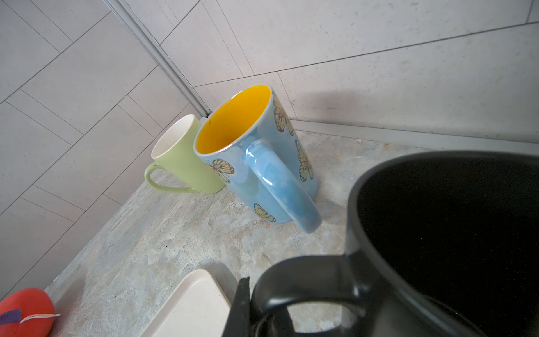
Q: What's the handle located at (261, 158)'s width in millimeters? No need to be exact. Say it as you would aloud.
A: Nineteen millimetres.
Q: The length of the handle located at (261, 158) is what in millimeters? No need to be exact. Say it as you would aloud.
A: Eighty-one millimetres.
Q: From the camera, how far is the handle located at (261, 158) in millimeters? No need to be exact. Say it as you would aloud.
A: One hundred thirty-two millimetres.
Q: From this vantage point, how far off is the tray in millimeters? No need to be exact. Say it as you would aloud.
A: Two hundred ten millimetres.
